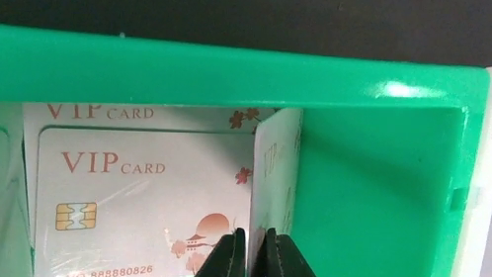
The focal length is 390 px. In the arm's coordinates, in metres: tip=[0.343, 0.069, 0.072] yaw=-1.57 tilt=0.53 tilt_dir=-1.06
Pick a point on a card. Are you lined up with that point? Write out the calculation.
Card: pixel (137, 205)
Going straight down, the gripper lands at: (196, 190)
Error right in the picture: about -0.020 m
Error up in the picture: about -0.003 m
Picture right, in the arm's axes = (cos(yaw), sin(yaw)) = (cos(-1.57), sin(-1.57)) = (0.001, -1.000)
Picture up, in the arm's axes = (-sin(yaw), cos(yaw)) = (1.000, 0.001)
Move = error right * picture right + error up * picture up = -0.020 * (0.001, -1.000) + (-0.003) * (1.000, 0.001) = (-0.003, 0.020) m
New position = tip + move = (0.343, 0.069) + (-0.003, 0.020) = (0.340, 0.089) m
Distance to move = sqrt((-0.003)^2 + 0.020^2) = 0.02022 m
Lined up (within 0.02 m)? 0.02022 >= 0.02, so no
